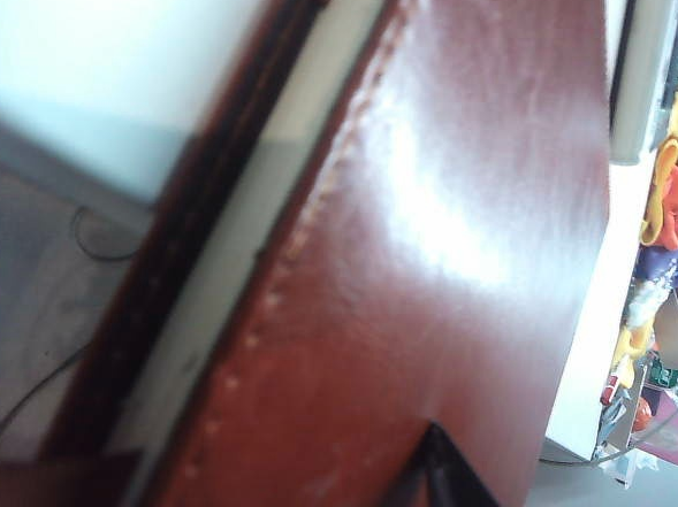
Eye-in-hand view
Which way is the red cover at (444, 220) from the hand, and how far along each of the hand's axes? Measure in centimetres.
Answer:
2.2 cm right, 4.1 cm up and 0.9 cm forward.
